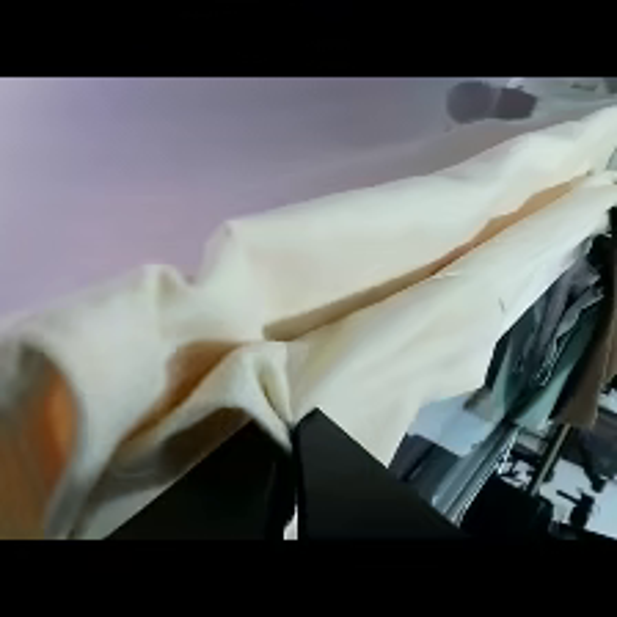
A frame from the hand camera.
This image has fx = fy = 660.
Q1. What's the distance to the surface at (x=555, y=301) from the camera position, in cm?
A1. Maybe 79.8cm.

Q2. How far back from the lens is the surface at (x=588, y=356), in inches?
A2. Roughly 34.4in from the viewpoint.

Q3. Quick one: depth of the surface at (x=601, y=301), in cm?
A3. The surface at (x=601, y=301) sits about 82.9cm away.

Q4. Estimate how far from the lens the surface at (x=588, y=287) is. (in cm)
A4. Somewhere near 80.6cm.

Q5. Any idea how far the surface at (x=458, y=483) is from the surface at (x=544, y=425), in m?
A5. Roughly 0.245m.

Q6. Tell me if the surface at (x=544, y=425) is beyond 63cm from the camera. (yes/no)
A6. Yes

